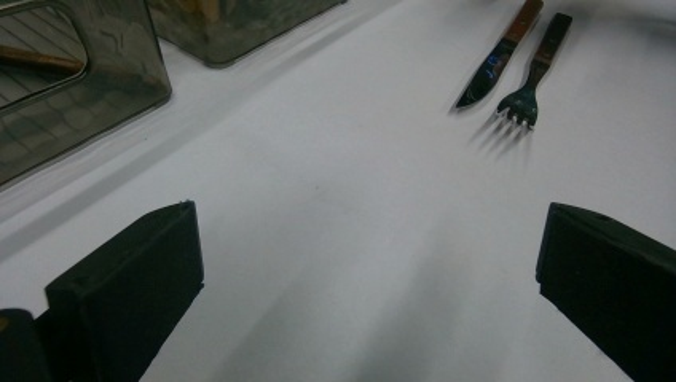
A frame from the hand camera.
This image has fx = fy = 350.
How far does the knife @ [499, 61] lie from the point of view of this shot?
249 mm
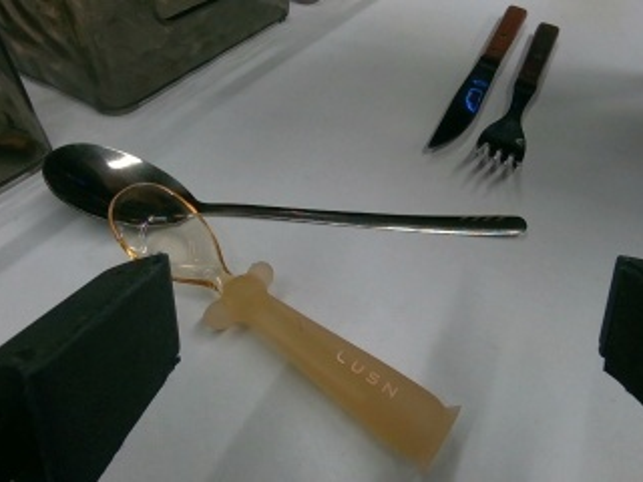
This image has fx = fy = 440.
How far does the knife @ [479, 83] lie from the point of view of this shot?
251 mm
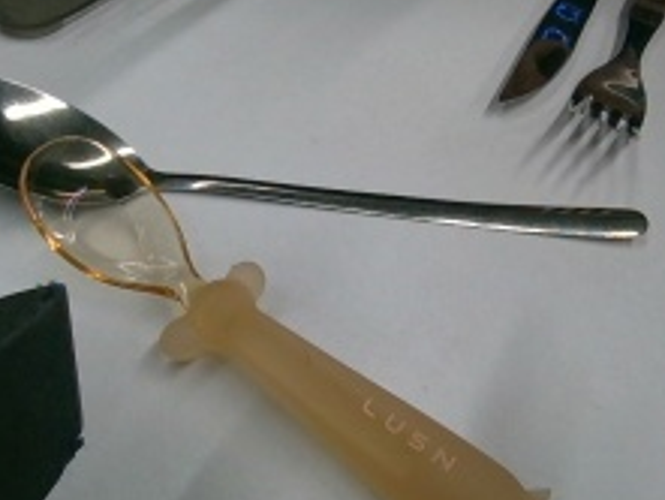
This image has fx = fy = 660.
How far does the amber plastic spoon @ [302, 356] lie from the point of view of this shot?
131 mm
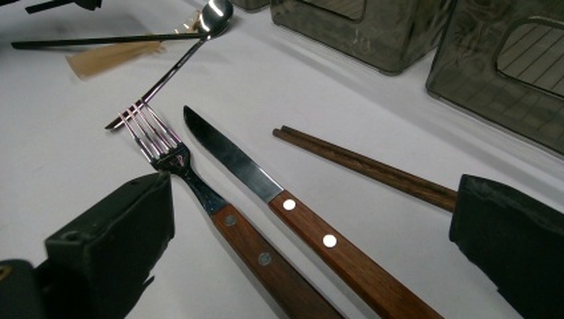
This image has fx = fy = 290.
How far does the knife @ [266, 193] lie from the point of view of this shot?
154 mm
